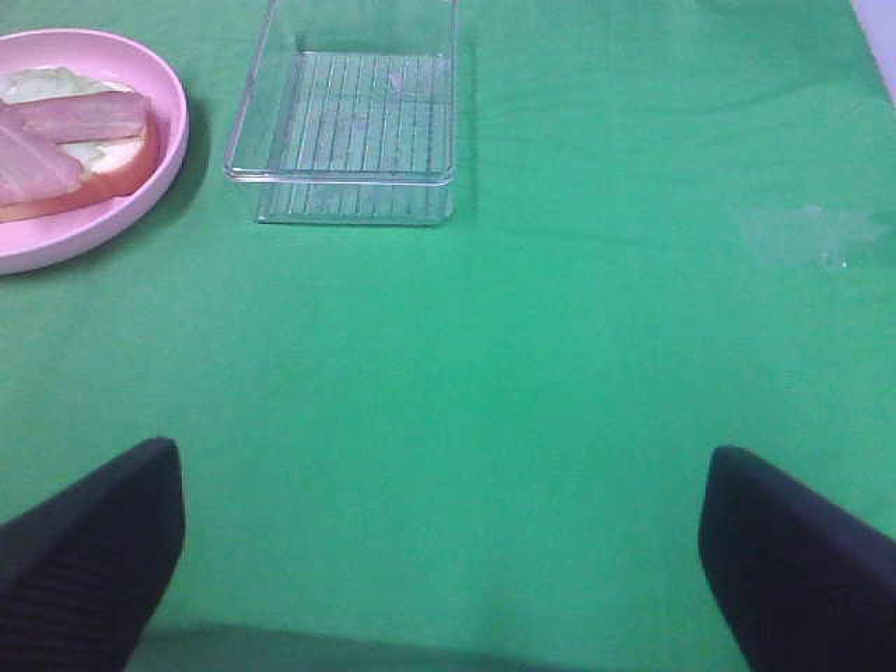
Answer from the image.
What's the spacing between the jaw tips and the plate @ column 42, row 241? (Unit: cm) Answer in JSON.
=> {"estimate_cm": 38.3}
